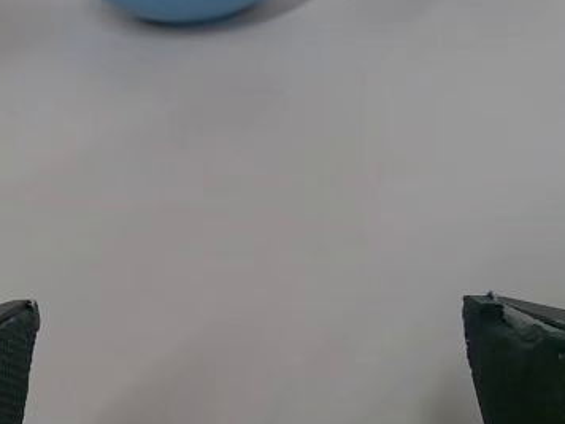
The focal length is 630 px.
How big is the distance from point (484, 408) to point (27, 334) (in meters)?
0.071

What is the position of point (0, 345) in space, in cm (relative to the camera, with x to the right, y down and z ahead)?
(-3.9, 1.8, 8.2)

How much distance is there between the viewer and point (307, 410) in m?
0.140

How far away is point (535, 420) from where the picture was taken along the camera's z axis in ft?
0.267

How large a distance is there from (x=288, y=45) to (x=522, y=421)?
23.9 centimetres

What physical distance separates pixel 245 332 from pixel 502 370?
0.079m

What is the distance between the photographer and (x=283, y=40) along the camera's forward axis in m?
0.303

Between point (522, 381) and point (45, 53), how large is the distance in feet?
0.918

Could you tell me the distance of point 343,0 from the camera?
339 mm

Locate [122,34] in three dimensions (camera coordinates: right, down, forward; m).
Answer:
(-0.081, -0.090, 0.314)

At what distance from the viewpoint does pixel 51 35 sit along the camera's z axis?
0.317 metres

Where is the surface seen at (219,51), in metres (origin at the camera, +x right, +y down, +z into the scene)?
(-0.030, -0.074, 0.294)

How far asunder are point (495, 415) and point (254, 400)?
63mm

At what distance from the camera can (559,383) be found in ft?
0.252

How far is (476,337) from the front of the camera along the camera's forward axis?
10.0cm

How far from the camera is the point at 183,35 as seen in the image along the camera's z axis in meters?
0.308

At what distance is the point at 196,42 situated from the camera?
0.993 feet
